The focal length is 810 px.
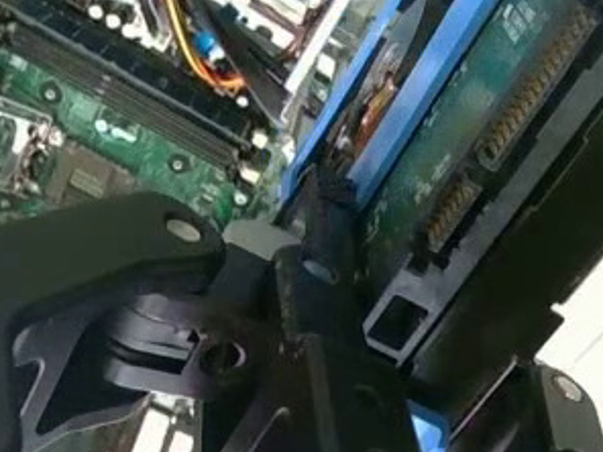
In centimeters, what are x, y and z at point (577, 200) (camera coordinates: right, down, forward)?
(3.9, -0.4, 11.2)

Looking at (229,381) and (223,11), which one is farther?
(223,11)

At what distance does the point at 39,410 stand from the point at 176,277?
23 mm

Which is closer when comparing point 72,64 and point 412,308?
point 412,308

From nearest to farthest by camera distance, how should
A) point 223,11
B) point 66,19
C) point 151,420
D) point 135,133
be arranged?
point 223,11 → point 66,19 → point 135,133 → point 151,420

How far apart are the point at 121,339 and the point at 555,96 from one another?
66 mm

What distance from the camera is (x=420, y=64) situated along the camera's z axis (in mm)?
147

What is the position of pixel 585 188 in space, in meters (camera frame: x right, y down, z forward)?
(0.040, -0.005, 0.112)

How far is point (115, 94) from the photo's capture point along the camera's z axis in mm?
416

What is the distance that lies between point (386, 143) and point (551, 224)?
0.135 ft

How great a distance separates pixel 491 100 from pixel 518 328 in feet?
0.114

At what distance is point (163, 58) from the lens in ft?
1.327

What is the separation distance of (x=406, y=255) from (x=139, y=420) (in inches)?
16.82

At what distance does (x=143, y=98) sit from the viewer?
41.3 cm

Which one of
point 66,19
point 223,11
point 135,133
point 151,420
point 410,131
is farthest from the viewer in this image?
point 151,420

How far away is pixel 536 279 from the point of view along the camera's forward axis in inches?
4.66

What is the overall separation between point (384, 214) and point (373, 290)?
1.7 centimetres

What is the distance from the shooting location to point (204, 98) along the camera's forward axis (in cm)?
40.9

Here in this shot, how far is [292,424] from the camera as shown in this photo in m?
0.086

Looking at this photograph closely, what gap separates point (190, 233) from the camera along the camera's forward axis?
112 millimetres

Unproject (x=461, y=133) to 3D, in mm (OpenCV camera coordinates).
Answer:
(24, -14, 120)

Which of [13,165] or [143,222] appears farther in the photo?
[13,165]

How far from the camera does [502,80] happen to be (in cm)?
11.5
